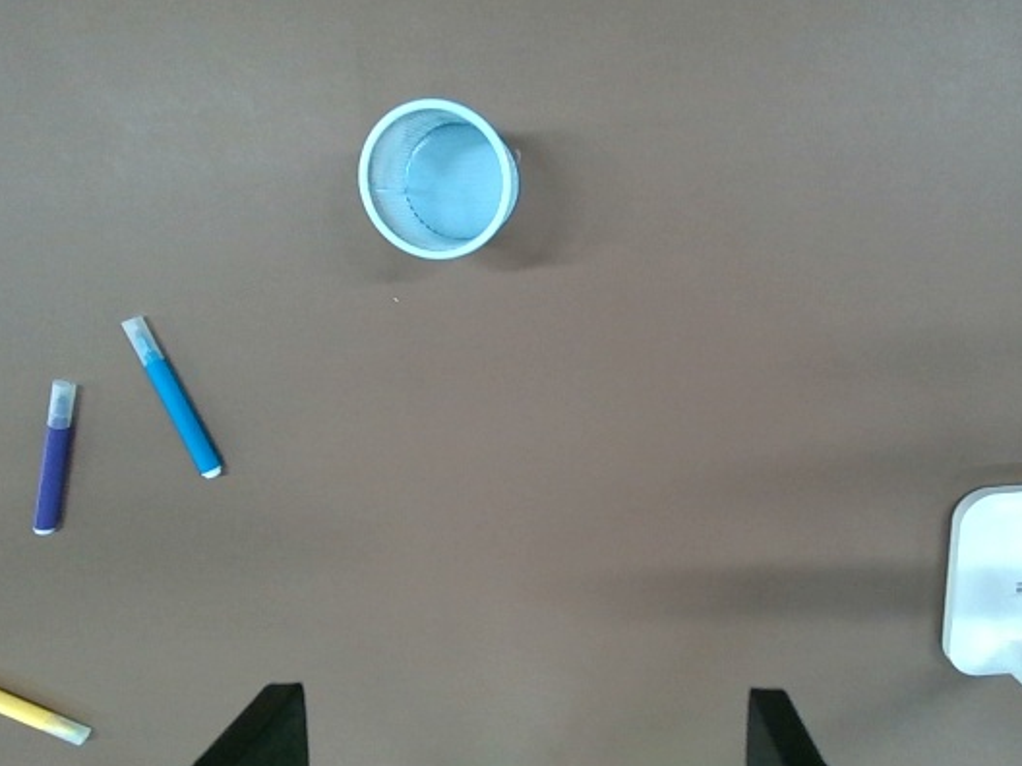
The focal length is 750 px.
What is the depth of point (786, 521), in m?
0.605
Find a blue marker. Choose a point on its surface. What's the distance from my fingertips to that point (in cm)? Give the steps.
Where the fingertips would meet: pixel (535, 706), depth: about 16.4 cm
Blue marker: pixel (144, 343), depth: about 56.1 cm
Ahead = object depth - fingertip depth = 56.1 - 16.4 = 39.7 cm
Right of the fingertips: about -32.2 cm
Down from the fingertips: about -12.9 cm
Straight-line distance = sqrt(ahead^2 + right^2 + down^2) = sqrt(39.7^2 + (-32.2)^2 + (-12.9)^2) = 52.7 cm
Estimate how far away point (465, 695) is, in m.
0.656
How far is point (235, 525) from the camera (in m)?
0.609
